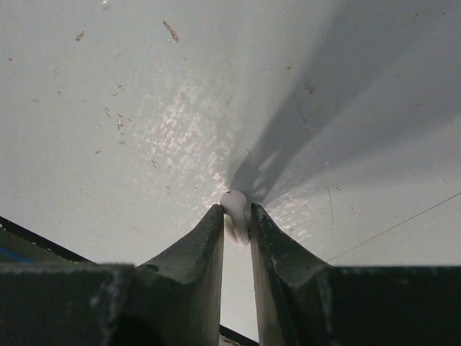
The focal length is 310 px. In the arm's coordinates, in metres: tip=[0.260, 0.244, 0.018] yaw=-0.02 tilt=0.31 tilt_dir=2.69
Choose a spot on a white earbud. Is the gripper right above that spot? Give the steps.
White earbud: pixel (234, 203)
Where the gripper would land: (238, 207)
Offset right in the image ≈ -0.002 m
Offset up in the image ≈ 0.001 m
Image right, in the arm's axes = (cos(yaw), sin(yaw)) = (cos(-0.02), sin(-0.02)) = (1.000, -0.020)
Image up, in the arm's axes = (-sin(yaw), cos(yaw)) = (0.020, 1.000)
Move = offset right * image right + offset up * image up = -0.002 * (1.000, -0.020) + 0.001 * (0.020, 1.000) = (-0.002, 0.001) m
New position = tip + move = (0.260, 0.244) + (-0.002, 0.001) = (0.258, 0.245) m
Length of the move = sqrt((-0.002)^2 + 0.001^2) = 0.002 m
Lined up (within 0.02 m)? 0.002 < 0.02, so yes
